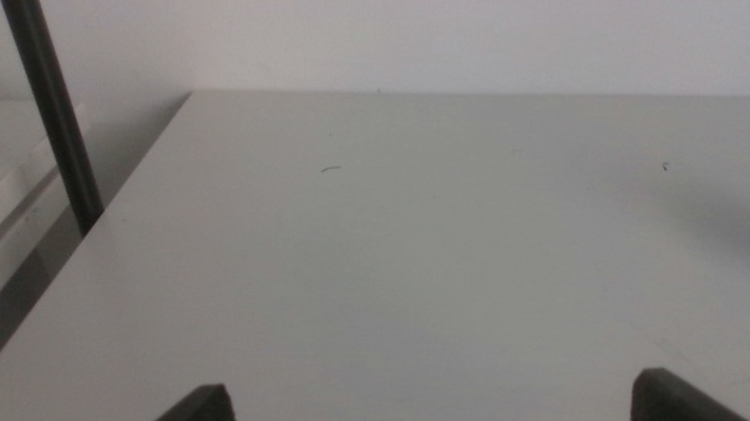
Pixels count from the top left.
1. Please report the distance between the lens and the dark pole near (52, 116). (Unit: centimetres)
40.2
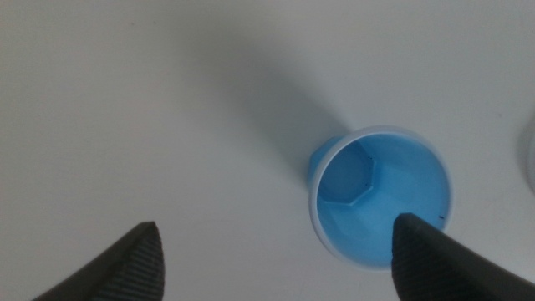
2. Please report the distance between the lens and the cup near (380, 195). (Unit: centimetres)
23.9
